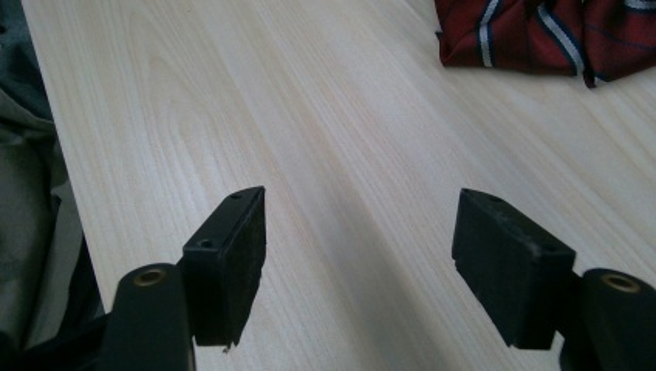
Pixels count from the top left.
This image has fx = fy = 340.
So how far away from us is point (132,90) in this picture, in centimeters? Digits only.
20.0
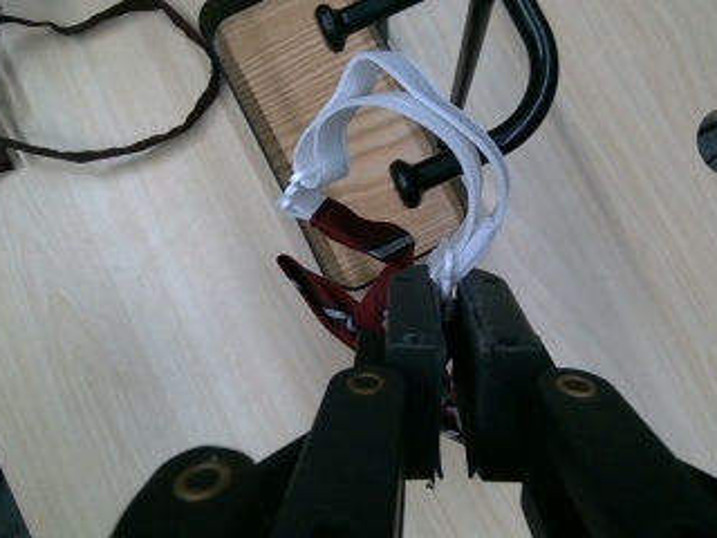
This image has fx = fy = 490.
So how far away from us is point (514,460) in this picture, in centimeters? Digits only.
7.4
